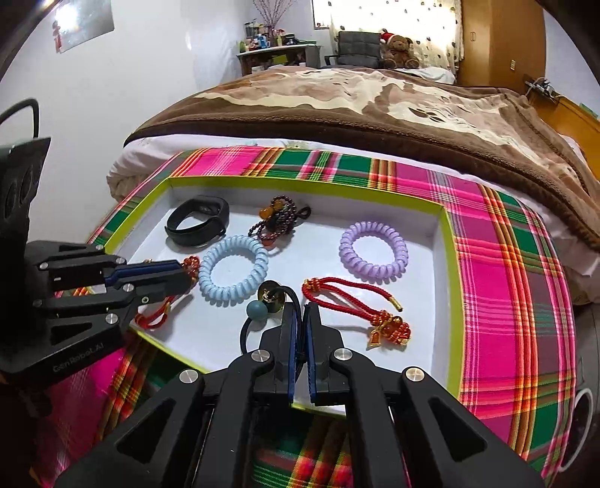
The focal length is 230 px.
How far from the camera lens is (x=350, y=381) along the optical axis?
0.206 ft

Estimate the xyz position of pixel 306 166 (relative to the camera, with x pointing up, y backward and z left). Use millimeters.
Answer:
(98, -253, -10)

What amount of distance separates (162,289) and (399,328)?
147 millimetres

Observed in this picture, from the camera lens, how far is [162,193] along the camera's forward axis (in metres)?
0.220

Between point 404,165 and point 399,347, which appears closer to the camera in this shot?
point 399,347

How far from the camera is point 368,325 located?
0.439ft

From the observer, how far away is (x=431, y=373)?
4.21 inches

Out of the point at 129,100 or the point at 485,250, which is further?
the point at 129,100

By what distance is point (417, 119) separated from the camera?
1.739ft

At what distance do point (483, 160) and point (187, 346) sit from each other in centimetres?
48.5

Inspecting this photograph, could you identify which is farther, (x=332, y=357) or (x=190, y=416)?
(x=332, y=357)

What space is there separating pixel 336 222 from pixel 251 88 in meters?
0.817

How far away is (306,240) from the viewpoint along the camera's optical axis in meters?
0.182

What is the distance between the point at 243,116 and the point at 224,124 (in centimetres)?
4.8

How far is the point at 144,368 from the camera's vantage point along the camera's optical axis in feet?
0.404

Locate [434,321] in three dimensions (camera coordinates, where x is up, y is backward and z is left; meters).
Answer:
(-0.046, -0.129, -0.090)

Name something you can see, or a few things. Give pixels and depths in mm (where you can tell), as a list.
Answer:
- teal bead [257, 311]: 133 mm
- blue coil tie [233, 270]
- red beaded bracelet [191, 264]
- desk [278, 56]: 1741 mm
- red knot cord [375, 319]
- purple coil tie [373, 255]

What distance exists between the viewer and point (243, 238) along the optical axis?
0.571 feet
